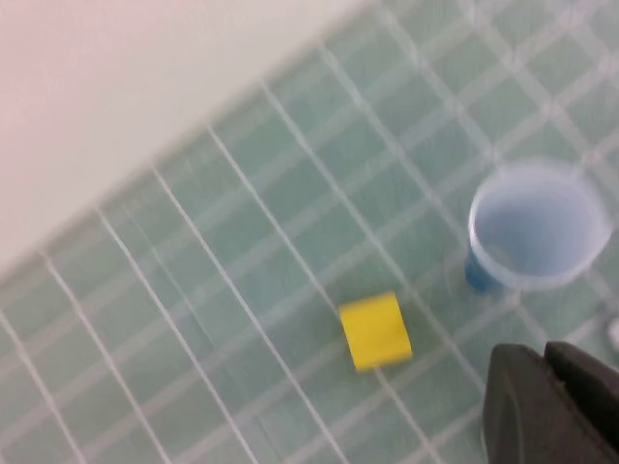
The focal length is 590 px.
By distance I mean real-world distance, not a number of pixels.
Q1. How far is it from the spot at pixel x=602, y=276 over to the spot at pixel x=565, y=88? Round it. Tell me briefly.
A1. Straight line: 5 in.

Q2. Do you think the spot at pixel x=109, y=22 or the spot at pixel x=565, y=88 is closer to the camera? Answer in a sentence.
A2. The spot at pixel x=109, y=22 sits closer.

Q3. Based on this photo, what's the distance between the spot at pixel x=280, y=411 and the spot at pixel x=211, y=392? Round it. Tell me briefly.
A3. Looks like 2 in.

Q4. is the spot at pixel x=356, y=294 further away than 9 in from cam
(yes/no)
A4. Yes

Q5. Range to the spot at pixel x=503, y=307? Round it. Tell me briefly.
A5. 15 in or so.

